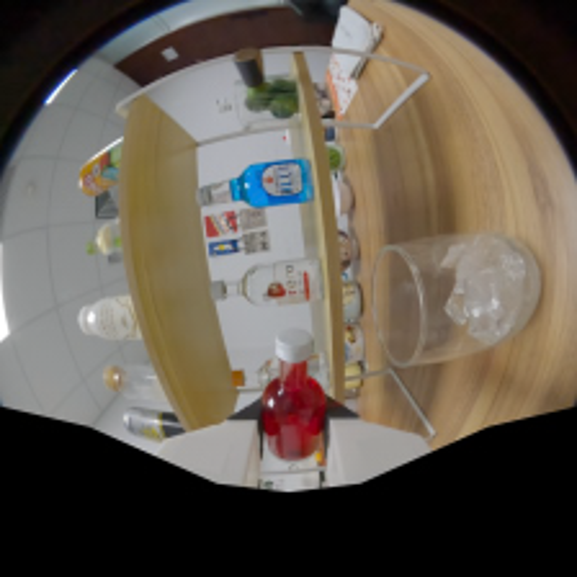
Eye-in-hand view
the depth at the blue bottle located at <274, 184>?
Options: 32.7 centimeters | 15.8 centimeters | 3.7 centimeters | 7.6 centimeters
15.8 centimeters
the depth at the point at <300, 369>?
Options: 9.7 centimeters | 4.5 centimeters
9.7 centimeters
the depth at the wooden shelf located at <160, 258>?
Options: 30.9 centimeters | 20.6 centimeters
20.6 centimeters
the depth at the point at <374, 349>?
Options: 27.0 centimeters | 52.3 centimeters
52.3 centimeters
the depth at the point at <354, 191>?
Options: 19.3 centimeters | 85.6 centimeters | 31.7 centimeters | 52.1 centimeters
52.1 centimeters
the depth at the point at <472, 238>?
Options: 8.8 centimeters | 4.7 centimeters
8.8 centimeters
